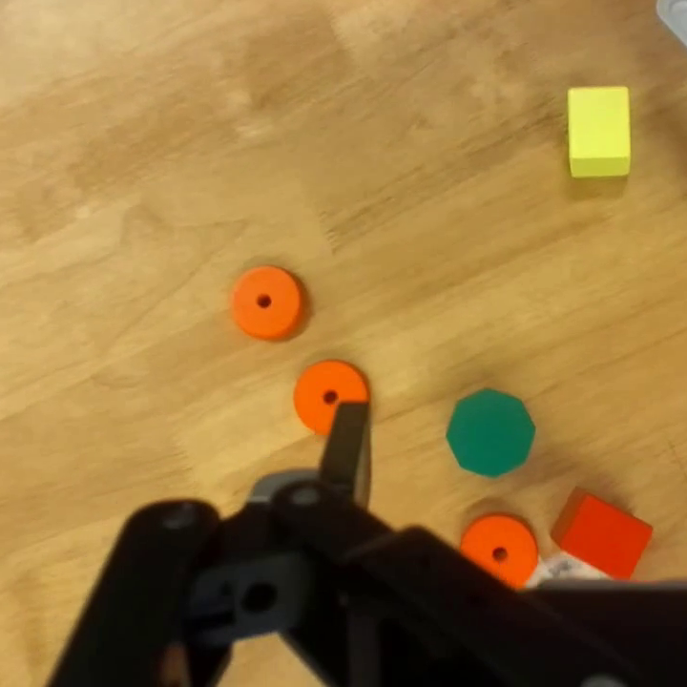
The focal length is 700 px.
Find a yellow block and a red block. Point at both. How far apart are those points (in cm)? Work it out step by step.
Yellow block: pixel (598, 106), depth ~ 32.6 cm
Red block: pixel (598, 532), depth ~ 30.4 cm
Difference across the image ~ 19.3 cm
Depth difference = 32.6 - 30.4 = 2.2 cm
Total distance = sqrt(difference across the image**2 + depth difference**2) = sqrt(19.3**2 + 2.2**2) = 19.4 cm
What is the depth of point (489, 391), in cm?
30.6
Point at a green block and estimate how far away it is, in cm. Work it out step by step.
Pixel: (492, 430)
Edges: (450, 420), (531, 447)
Span in pixels = sqrt((531 - 450)**2 + (447 - 420)**2) = 85 px
Real span ~ 3.7 cm
Distance from the camera = focal length * real span / span in pixels = 700 * 3.7 / 85 = 30.5 cm
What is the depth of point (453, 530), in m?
0.341
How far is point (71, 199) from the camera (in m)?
0.365
